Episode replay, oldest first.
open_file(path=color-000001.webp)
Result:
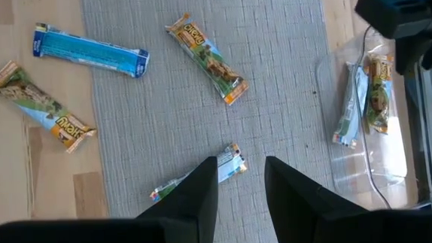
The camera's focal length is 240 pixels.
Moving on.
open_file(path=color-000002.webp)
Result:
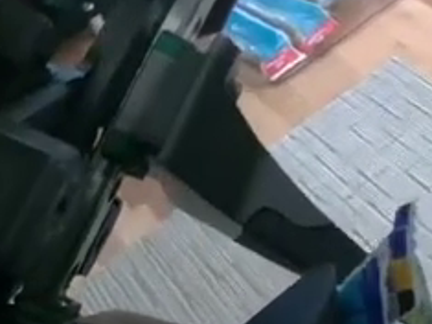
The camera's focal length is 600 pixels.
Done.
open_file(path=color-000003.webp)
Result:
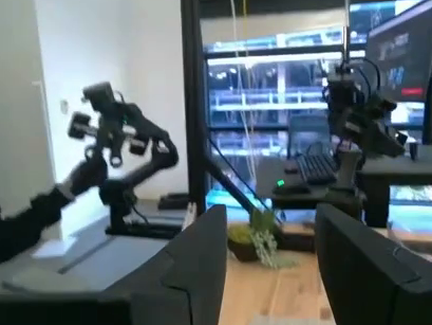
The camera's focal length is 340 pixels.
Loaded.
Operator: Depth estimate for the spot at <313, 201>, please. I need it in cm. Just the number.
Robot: 103.8
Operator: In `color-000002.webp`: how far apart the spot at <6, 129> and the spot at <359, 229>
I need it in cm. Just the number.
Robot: 26.6
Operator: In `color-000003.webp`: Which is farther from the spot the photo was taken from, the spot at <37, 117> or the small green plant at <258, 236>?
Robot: spot at <37, 117>
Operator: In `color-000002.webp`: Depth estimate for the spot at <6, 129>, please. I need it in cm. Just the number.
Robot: 11.6
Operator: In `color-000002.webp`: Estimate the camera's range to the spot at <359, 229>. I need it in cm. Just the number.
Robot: 34.9
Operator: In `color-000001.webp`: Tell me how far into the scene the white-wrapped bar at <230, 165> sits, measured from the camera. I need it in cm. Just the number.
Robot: 33.4
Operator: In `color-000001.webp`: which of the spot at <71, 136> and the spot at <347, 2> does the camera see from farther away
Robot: spot at <347, 2>
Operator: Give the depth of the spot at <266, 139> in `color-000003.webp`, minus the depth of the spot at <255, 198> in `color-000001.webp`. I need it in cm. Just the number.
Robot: 338.9
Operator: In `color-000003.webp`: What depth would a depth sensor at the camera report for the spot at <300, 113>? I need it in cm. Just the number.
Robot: 357.9
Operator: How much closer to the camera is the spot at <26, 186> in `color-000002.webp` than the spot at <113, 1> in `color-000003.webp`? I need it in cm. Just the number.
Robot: 347.3
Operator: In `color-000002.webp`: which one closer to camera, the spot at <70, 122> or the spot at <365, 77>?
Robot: spot at <70, 122>
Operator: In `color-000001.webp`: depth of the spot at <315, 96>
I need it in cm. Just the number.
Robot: 38.6
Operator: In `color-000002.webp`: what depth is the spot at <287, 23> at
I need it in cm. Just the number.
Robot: 46.9
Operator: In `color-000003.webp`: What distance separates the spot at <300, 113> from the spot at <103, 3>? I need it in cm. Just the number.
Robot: 229.2
